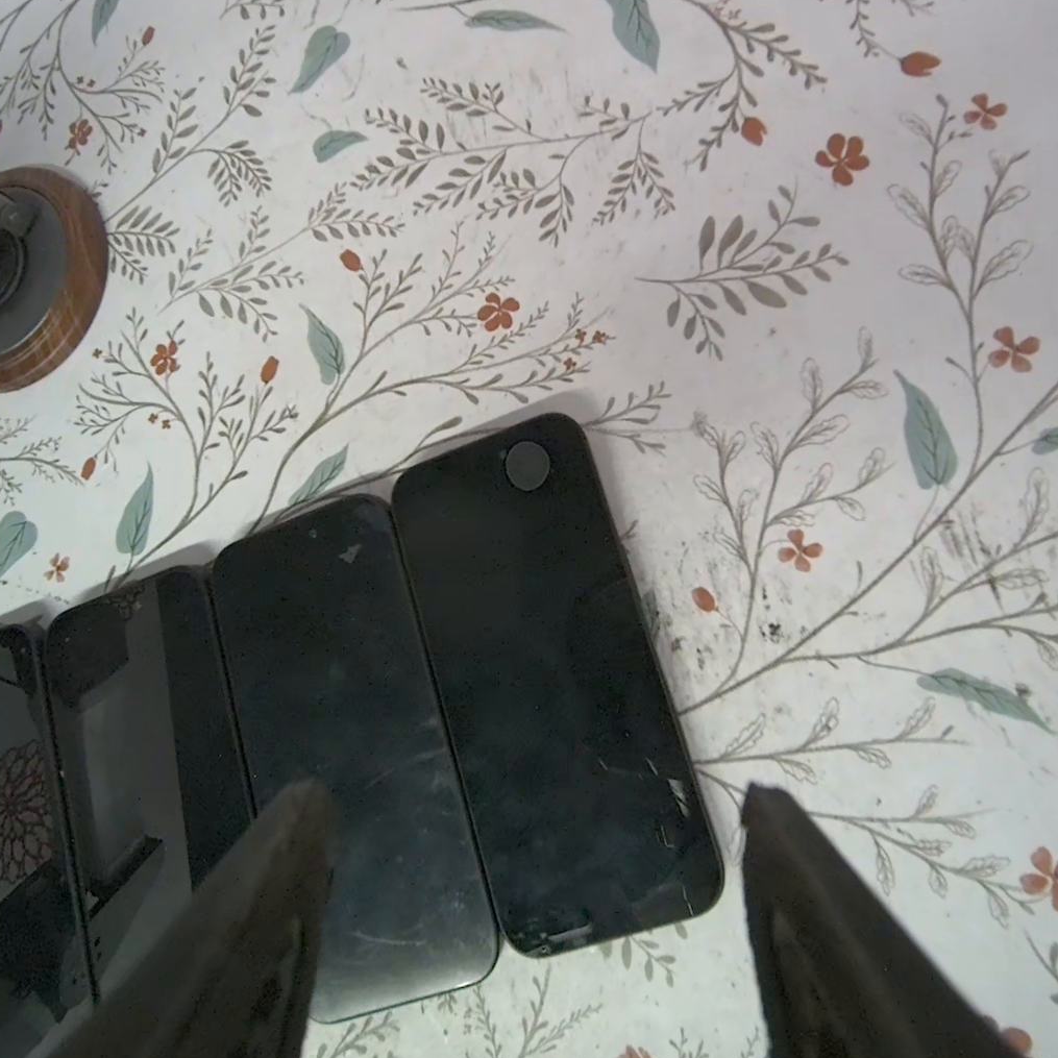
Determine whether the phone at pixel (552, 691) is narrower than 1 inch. no
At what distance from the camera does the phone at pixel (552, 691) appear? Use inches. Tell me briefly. About 8.6 inches from the camera.
